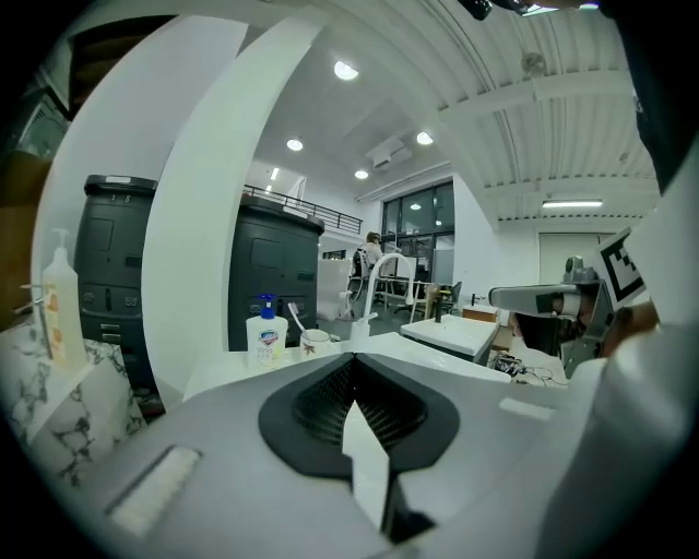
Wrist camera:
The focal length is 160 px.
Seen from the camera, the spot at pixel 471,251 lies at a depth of 3729 mm.
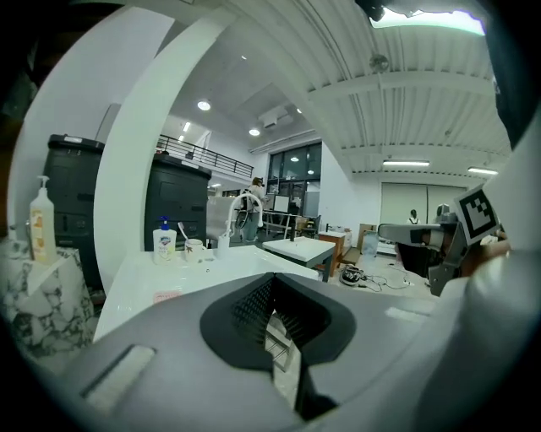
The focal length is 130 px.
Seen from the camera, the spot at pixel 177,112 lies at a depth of 3359 mm.
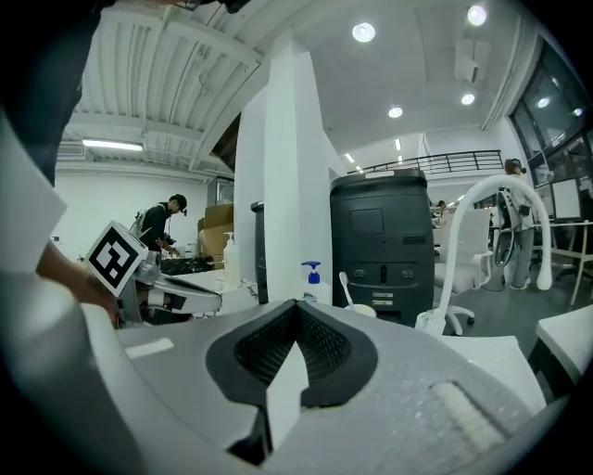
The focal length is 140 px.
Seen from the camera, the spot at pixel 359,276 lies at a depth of 627 mm.
